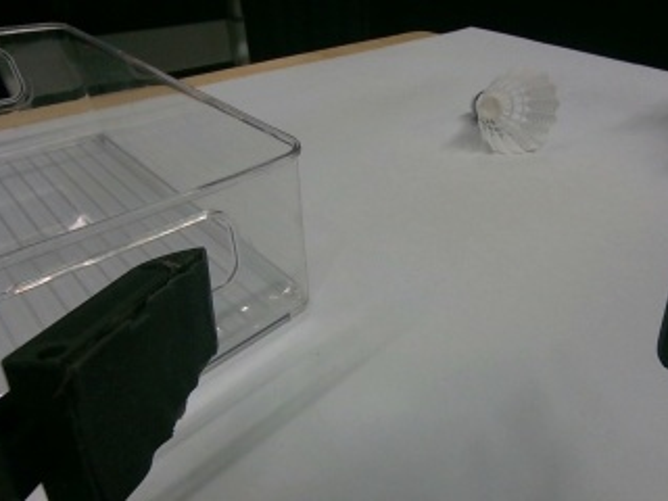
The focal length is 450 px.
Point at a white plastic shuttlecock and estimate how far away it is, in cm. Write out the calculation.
Pixel: (516, 105)
Endpoints: (474, 111), (554, 111)
Apparent span = 554 - 474 = 80 px
True span ≈ 6.2 cm
Distance from the camera = focal length · true span / apparent span = 450 · 6.2 / 80 = 34.9 cm
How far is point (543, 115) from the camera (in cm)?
35.6
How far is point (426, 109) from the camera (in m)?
0.415
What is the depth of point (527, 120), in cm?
35.7
